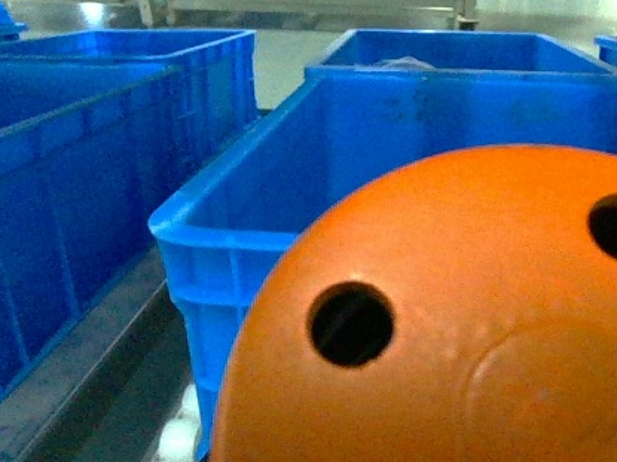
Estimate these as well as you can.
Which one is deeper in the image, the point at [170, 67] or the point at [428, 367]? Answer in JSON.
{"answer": "point at [170, 67]"}
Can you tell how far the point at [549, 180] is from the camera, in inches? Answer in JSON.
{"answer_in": 3.0}
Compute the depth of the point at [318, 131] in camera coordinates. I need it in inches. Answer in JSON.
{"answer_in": 23.4}
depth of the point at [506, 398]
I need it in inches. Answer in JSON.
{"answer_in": 2.4}
